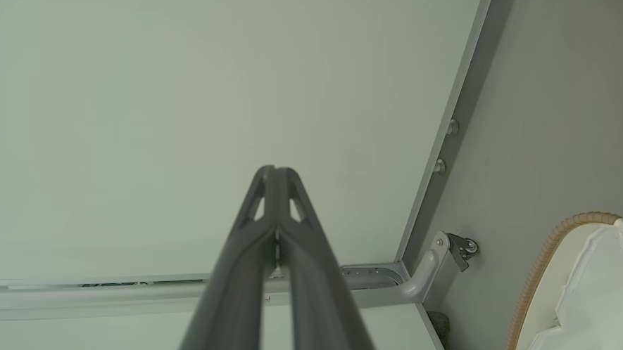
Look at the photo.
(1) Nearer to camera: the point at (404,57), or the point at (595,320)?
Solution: The point at (595,320).
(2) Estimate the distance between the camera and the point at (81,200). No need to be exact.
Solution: 663 millimeters.
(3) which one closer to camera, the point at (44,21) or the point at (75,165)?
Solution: The point at (44,21).
